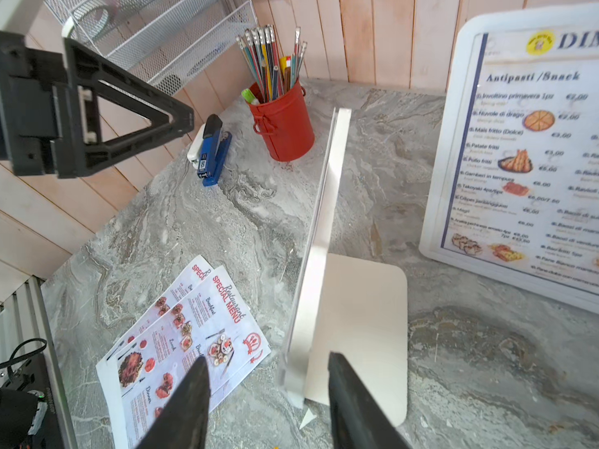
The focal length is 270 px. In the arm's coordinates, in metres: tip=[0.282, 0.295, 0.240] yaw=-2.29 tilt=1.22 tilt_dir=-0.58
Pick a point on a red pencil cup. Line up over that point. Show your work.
Red pencil cup: at (283, 126)
Going straight down, the gripper lands at: (287, 381)
Gap right in the picture ≈ -0.040 m
Gap up in the picture ≈ 0.385 m
Picture right, in the arm's axes = (cos(yaw), sin(yaw)) = (cos(-2.29), sin(-2.29)) = (-0.659, -0.752)
Picture up, in the arm's axes = (-sin(yaw), cos(yaw)) = (0.752, -0.659)
Move = gap right × picture right + gap up × picture up = -0.040 × (-0.659, -0.752) + 0.385 × (0.752, -0.659) = (0.316, -0.224) m
New position = tip + move = (0.282, 0.295) + (0.316, -0.224) = (0.598, 0.071) m
Distance to move = √(0.316² + (-0.224)²) = 0.387 m
Lined up to begin with (within 0.02 m)? 0.387 ≥ 0.02, so no
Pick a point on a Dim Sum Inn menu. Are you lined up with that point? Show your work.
Dim Sum Inn menu: at (561, 194)
Going straight down, the gripper lands at: (287, 381)
Gap right in the picture ≈ 0.195 m
Gap up in the picture ≈ 0.132 m
Picture right, in the arm's axes = (cos(yaw), sin(yaw)) = (cos(-2.29), sin(-2.29)) = (-0.659, -0.752)
Picture up, in the arm's axes = (-sin(yaw), cos(yaw)) = (0.752, -0.659)
Move = gap right × picture right + gap up × picture up = 0.195 × (-0.659, -0.752) + 0.132 × (0.752, -0.659) = (-0.029, -0.234) m
New position = tip + move = (0.282, 0.295) + (-0.029, -0.234) = (0.253, 0.061) m
Distance to move = √((-0.029)² + (-0.234)²) = 0.236 m
Lined up (within 0.02 m)? 0.236 ≥ 0.02, so no
